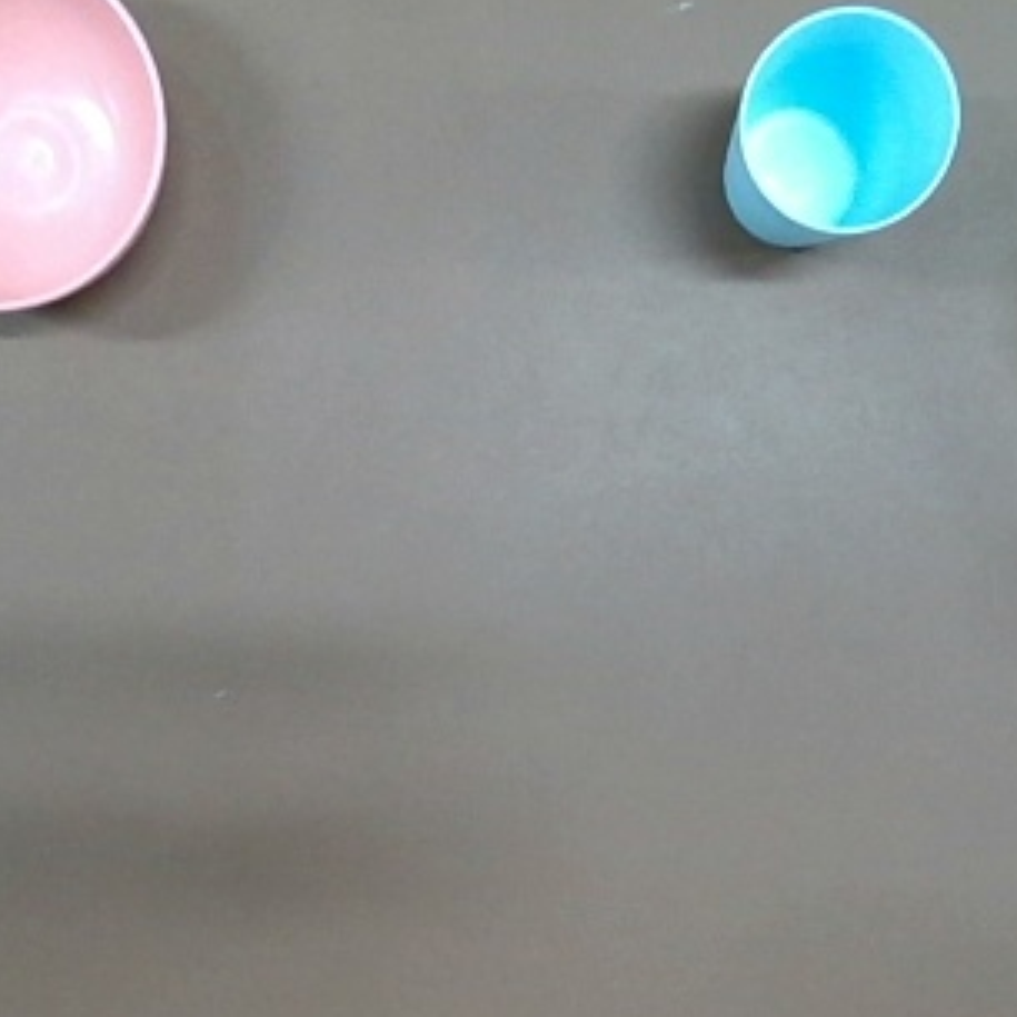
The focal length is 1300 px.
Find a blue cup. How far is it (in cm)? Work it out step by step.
Pixel: (841, 145)
Edge pixels: (841, 8), (841, 235)
Span in the image = 235 - 8 = 227 px
True span ≈ 8.9 cm
Depth = focal length * true span / span in the image = 1300 * 8.9 / 227 = 51.0 cm
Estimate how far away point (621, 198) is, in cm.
53.0
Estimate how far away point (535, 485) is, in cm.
54.5
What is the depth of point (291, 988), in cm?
57.6
